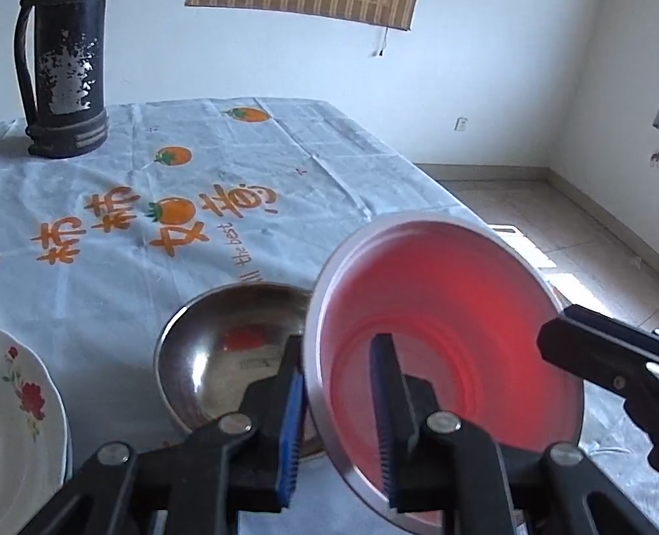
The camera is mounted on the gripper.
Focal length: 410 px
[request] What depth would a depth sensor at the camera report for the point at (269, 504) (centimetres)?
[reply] ~6.9 cm
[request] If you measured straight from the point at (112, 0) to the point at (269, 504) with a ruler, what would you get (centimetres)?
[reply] ~187.8 cm
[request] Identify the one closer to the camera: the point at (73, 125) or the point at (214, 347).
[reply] the point at (214, 347)
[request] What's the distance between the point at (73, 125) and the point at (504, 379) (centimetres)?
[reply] ~57.4 cm
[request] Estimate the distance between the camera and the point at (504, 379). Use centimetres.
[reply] ~15.8 cm
